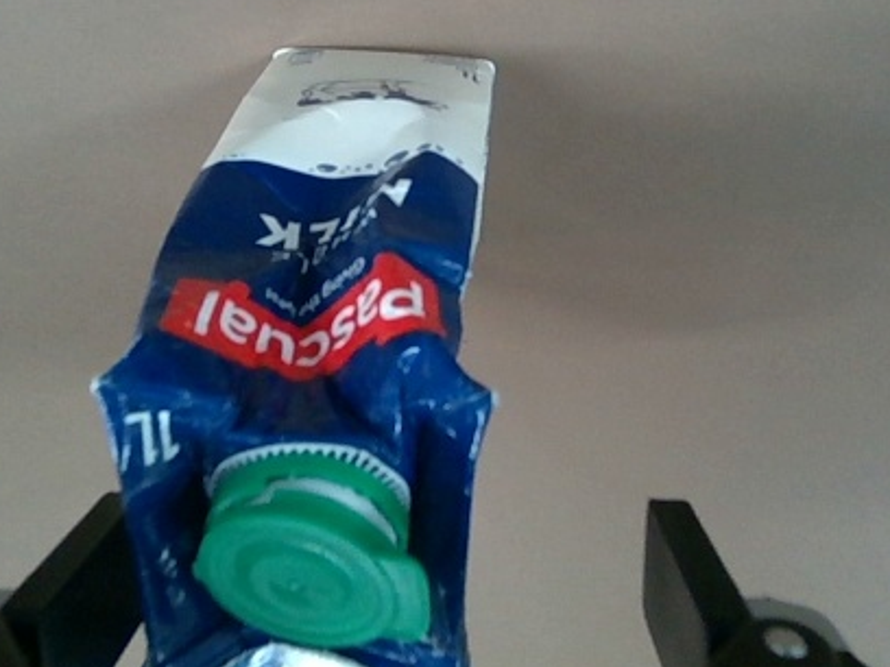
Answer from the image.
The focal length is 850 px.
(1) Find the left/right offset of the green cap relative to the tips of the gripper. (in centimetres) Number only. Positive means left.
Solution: +1.1
